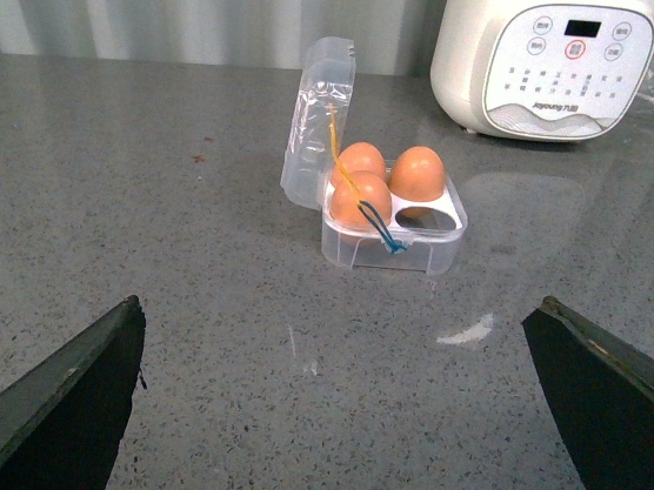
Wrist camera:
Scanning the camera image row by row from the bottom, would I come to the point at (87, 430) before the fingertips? Yes.
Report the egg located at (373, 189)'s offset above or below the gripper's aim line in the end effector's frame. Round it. Down: 7 centimeters.
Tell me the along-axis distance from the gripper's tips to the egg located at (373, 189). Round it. Around 20 centimeters.
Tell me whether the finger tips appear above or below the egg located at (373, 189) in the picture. Below.
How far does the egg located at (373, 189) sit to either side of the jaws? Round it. Right: 4 centimeters.
